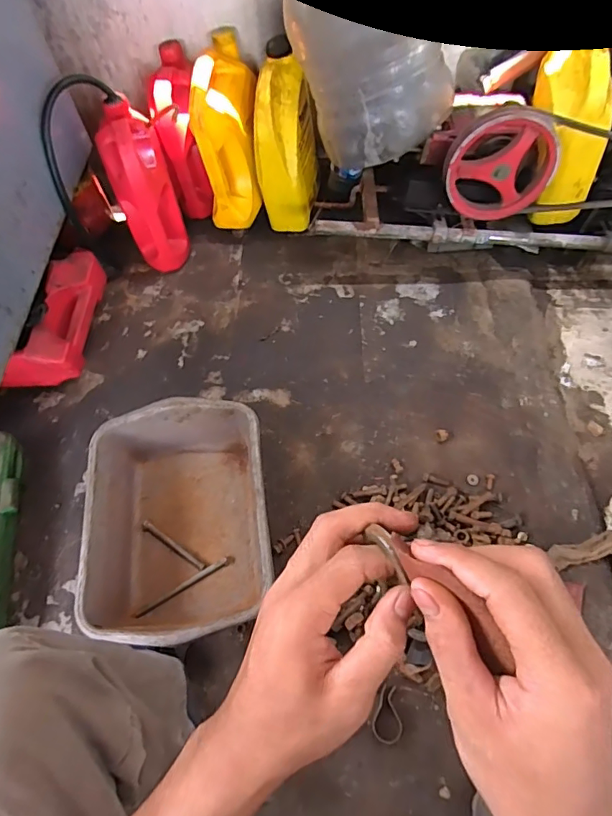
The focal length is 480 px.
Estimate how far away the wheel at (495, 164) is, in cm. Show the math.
Endpoints: (444, 164), (558, 164)
Actual size ~ 20.3 cm
Size in the image = 558 - 444 = 114 px
Depth = focal length * actual size / size in the image = 480 * 20.3 / 114 = 85.5 cm
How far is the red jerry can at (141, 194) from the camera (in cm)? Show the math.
Endpoints: (109, 101), (171, 272)
Actual size ~ 37.7 cm
Size in the image = sqrt((171 - 109)**2 + (272 - 101)**2) = 182 px
Depth = focal length * actual size / size in the image = 480 * 37.7 / 182 = 99.4 cm
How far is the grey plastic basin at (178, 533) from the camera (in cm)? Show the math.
Endpoints: (174, 397), (174, 646)
Actual size ~ 39.1 cm
Size in the image = 646 - 397 = 249 px
Depth = focal length * actual size / size in the image = 480 * 39.1 / 249 = 75.4 cm
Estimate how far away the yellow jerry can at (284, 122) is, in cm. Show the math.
Endpoints: (277, 35), (290, 232)
Actual size ~ 41.8 cm
Size in the image = sqrt((290 - 277)**2 + (232 - 35)**2) = 197 px
Depth = focal length * actual size / size in the image = 480 * 41.8 / 197 = 101.8 cm
